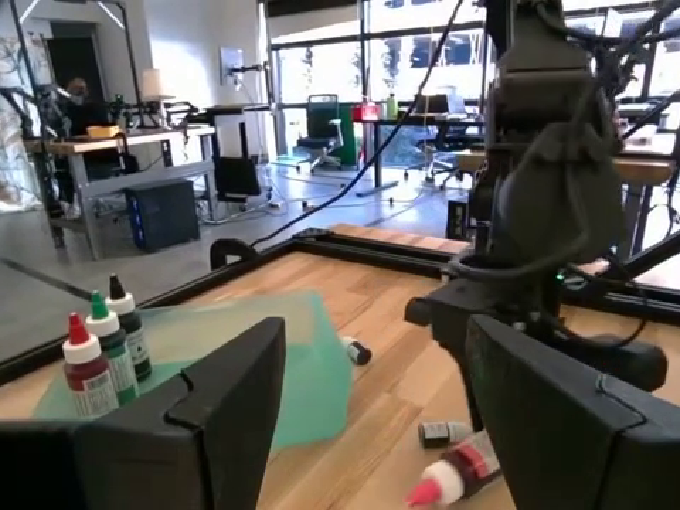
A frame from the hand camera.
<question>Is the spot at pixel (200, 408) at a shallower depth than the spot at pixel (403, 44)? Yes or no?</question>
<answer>yes</answer>
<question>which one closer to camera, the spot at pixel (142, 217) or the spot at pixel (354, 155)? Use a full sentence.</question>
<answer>Between the spot at pixel (142, 217) and the spot at pixel (354, 155), the one more in the foreground is the spot at pixel (142, 217).</answer>
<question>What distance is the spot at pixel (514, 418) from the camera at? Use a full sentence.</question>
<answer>The spot at pixel (514, 418) appears at a camera distance of 0.08 m.</answer>
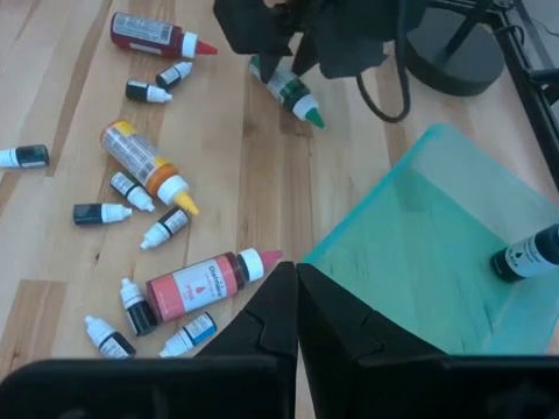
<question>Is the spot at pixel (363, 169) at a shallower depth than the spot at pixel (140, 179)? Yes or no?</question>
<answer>no</answer>
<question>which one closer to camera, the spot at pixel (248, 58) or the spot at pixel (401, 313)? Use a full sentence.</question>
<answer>Between the spot at pixel (248, 58) and the spot at pixel (401, 313), the one more in the foreground is the spot at pixel (401, 313).</answer>
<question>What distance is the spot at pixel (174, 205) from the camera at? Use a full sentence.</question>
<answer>The spot at pixel (174, 205) appears at a camera distance of 0.36 m.</answer>
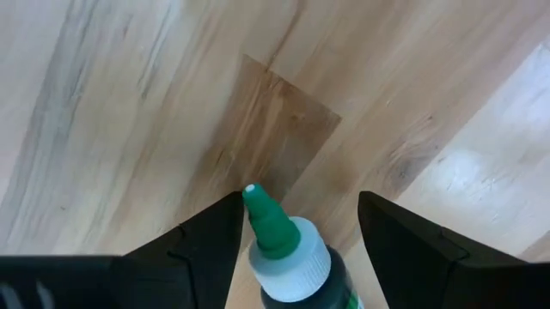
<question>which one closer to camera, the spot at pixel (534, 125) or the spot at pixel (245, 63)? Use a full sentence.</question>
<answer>Between the spot at pixel (534, 125) and the spot at pixel (245, 63), the one more in the foreground is the spot at pixel (245, 63).</answer>
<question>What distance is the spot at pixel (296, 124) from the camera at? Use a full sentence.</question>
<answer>The spot at pixel (296, 124) appears at a camera distance of 0.10 m.</answer>
